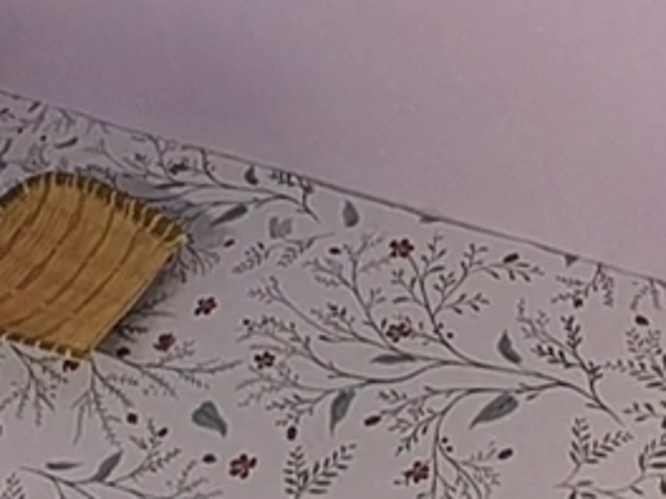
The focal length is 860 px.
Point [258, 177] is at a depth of 70.5 centimeters.
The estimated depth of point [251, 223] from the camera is 66.6 centimeters.
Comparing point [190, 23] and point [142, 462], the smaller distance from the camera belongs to point [142, 462].
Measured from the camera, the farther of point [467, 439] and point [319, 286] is point [319, 286].
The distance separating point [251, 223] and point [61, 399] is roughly 19.8 centimeters.
